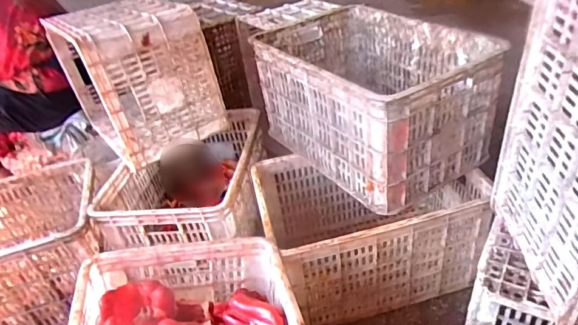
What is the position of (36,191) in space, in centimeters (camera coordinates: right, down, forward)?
(-73.5, 8.7, 129.7)

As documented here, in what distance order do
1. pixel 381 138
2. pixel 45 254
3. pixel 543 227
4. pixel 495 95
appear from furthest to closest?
pixel 45 254 > pixel 495 95 > pixel 381 138 > pixel 543 227

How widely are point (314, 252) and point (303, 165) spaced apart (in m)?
0.360

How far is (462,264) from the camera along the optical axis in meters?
1.031

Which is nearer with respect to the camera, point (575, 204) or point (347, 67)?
point (575, 204)

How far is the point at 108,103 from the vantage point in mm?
1047

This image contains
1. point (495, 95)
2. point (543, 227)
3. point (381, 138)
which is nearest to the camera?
point (543, 227)

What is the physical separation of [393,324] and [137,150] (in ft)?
2.557

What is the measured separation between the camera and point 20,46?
1370 mm

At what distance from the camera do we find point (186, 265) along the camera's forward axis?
35.80 inches

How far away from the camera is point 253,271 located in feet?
2.860

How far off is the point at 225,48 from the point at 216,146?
370 millimetres

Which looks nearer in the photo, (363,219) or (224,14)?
(363,219)

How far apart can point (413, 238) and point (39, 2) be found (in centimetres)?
137.2

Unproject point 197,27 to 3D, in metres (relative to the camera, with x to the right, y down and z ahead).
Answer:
(-0.225, -0.334, 1.107)

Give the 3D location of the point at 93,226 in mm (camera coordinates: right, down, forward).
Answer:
(-483, 161, 1089)

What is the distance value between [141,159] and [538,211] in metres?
0.921

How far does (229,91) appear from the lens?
1635 millimetres

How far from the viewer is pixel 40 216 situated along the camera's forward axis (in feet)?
4.435

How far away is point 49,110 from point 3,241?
1.425ft

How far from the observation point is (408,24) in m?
1.086

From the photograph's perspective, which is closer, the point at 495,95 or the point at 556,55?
the point at 556,55

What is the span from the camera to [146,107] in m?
1.126
